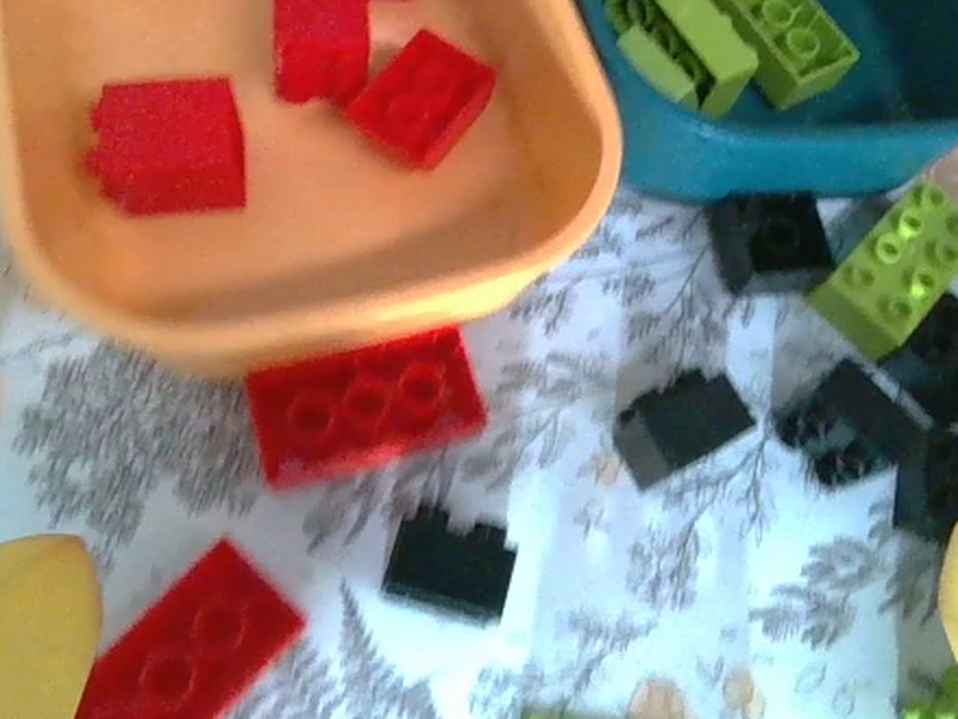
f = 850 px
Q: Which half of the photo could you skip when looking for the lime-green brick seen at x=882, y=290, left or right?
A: Left.
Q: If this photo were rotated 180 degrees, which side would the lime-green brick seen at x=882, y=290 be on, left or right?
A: Left.
